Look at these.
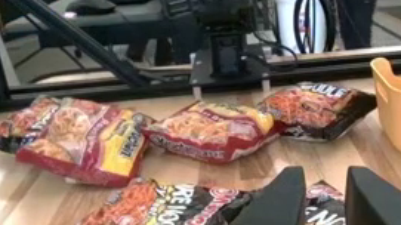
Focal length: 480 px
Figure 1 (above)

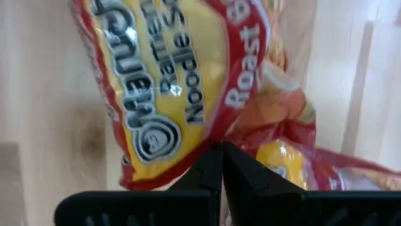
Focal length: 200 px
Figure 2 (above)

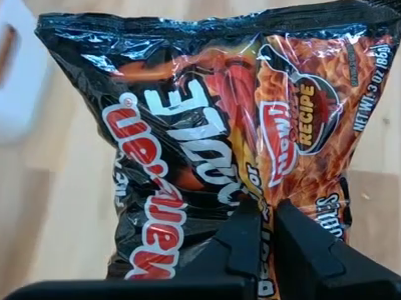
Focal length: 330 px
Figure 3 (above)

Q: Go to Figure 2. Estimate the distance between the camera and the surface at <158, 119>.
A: 8 centimeters
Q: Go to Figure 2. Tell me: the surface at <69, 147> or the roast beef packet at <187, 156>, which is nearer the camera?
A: the roast beef packet at <187, 156>
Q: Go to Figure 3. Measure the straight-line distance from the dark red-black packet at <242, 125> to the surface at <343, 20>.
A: 5 centimeters
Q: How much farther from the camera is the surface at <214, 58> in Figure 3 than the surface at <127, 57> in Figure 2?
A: 3 centimeters
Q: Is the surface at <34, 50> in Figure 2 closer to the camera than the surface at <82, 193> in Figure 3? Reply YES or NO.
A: YES
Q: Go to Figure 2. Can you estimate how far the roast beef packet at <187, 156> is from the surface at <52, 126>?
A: 8 centimeters
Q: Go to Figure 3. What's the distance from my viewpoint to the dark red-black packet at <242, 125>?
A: 10 centimeters
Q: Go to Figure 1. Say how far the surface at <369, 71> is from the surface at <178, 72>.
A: 32 centimeters
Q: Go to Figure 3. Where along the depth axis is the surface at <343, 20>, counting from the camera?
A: 11 centimeters
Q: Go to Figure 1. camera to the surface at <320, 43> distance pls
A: 158 centimeters
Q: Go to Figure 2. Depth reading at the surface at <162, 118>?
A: 8 centimeters
